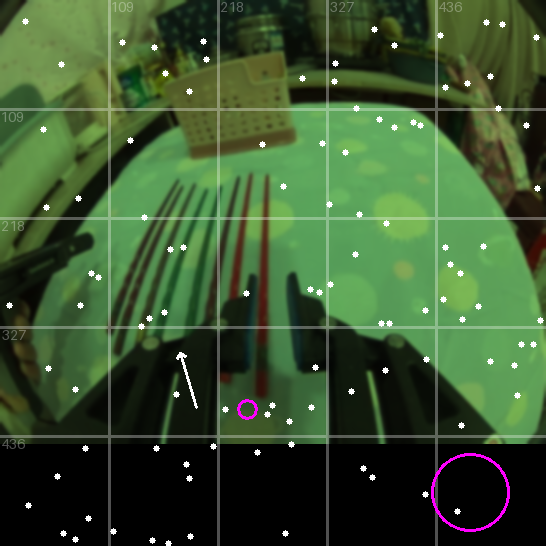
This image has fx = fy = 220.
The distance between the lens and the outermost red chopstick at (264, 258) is 19.6 cm.
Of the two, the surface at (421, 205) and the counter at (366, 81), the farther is the counter at (366, 81).
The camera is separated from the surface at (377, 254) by 17.8 cm.
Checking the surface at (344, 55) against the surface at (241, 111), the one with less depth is the surface at (241, 111).
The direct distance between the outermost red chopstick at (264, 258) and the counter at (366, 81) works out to 58.3 cm.
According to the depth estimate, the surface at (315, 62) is 64.5 cm from the camera.
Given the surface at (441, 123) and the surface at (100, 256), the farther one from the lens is the surface at (441, 123).
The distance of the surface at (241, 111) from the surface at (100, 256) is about 29.2 cm.
